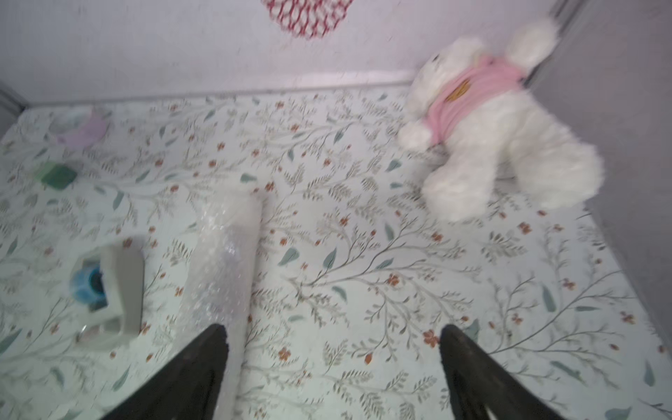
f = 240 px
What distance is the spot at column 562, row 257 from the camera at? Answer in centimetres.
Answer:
Roughly 32.7 centimetres.
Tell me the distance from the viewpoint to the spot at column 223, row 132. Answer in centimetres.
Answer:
Approximately 47.9 centimetres.
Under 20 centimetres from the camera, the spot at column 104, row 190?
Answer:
No.
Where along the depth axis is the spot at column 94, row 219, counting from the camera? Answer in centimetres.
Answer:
40.2 centimetres from the camera.
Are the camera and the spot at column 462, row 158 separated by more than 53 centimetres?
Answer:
No.
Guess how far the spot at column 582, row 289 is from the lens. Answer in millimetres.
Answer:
The spot at column 582, row 289 sits about 307 millimetres away.
